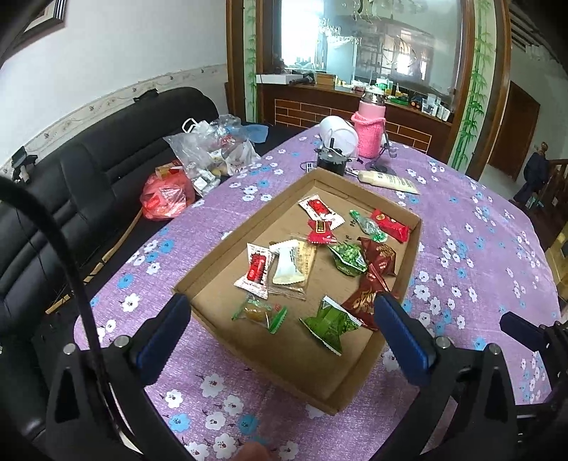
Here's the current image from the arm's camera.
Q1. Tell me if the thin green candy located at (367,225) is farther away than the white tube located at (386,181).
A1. No

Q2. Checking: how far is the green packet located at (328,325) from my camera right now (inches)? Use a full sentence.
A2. The depth of the green packet located at (328,325) is 7.1 in.

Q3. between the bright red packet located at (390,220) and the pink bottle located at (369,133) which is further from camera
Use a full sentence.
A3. As for the bright red packet located at (390,220) and the pink bottle located at (369,133), the farther away is the pink bottle.

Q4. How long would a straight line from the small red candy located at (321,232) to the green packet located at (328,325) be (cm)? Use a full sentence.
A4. The real-world distance between the small red candy located at (321,232) and the green packet located at (328,325) is approximately 11.4 cm.

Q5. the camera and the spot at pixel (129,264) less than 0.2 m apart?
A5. No

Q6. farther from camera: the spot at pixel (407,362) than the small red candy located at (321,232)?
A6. No

